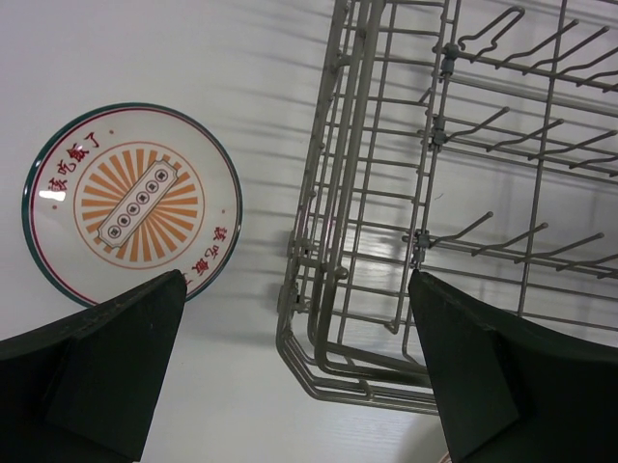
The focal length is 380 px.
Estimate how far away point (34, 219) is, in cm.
34.0
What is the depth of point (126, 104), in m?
0.344
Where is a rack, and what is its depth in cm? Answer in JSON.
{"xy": [512, 105], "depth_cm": 39.4}
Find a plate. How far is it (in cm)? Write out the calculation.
Pixel: (133, 197)
Edges: (22, 210), (241, 195)
Apparent size = sqrt((241 - 22)**2 + (210 - 195)**2) = 220 px
Actual size ~ 19.6 cm
Depth = focal length * actual size / apparent size = 380 * 19.6 / 220 = 33.9 cm
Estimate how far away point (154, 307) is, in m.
0.121
